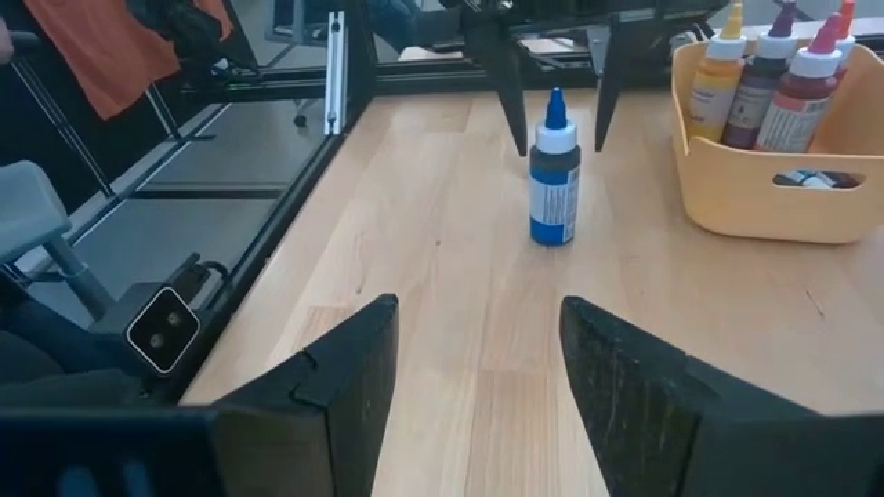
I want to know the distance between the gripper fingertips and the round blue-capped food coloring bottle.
218 mm
